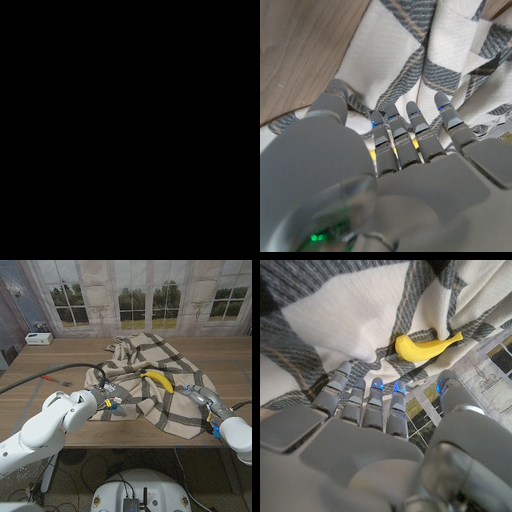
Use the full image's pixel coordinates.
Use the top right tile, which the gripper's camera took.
what depth is the spot at pixel (395,49) at About 0.201m from the camera.
Of the two, the fabric @ (405,56) and the spot at pixel (457,104), which is closest to the camera? The fabric @ (405,56) is nearer.
Compute the depth of the spot at pixel (426,39) in camera coordinates. It's about 0.203m away.
How far is the spot at pixel (273,24) from me, looking through this camera? Somewhere near 0.151m.
Work out how far the spot at pixel (354,74) is from the camera's viewpoint. 0.213m from the camera.
Does the spot at pixel (389,22) appear closer to the camera than the spot at pixel (463,54) in this picture? Yes
Any idea how far the fabric @ (405,56) is from the spot at pixel (354,74)? ~0.074m
